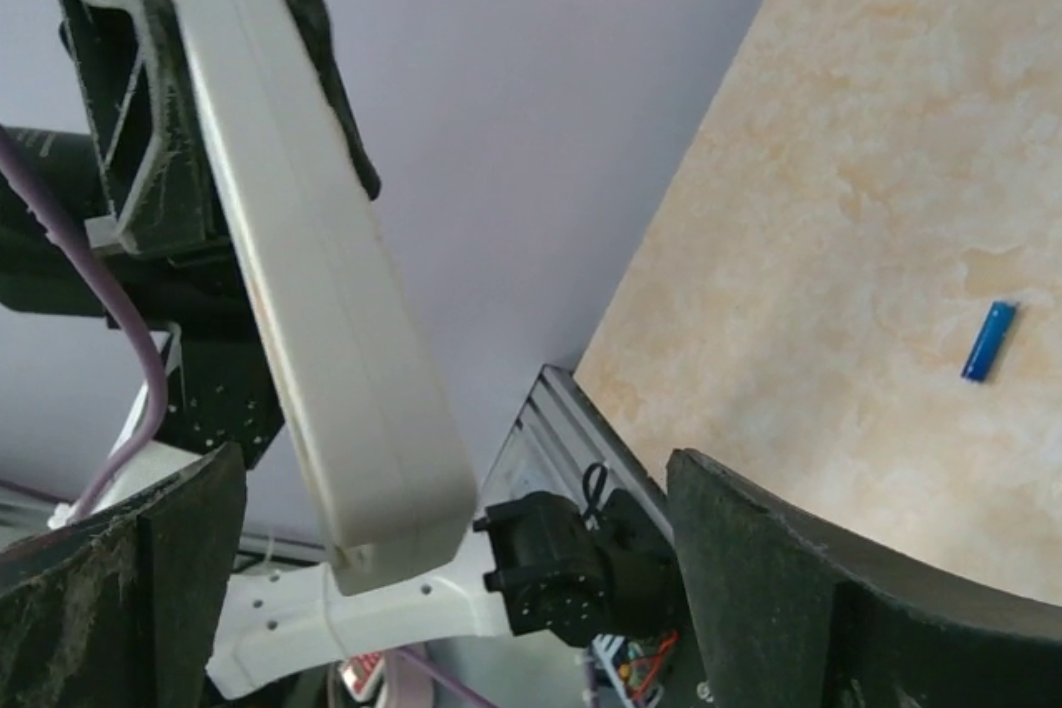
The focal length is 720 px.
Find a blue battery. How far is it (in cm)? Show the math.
Pixel: (1001, 314)
Opposite edges: (970, 381), (1007, 302)
Size in the image = sqrt((1007 - 970)**2 + (381 - 302)**2) = 87 px
Real size ~ 4.4 cm
Depth = focal length * real size / size in the image = 720 * 4.4 / 87 = 36.4 cm
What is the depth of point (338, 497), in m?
0.09
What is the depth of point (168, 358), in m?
0.33
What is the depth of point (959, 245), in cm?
40.5
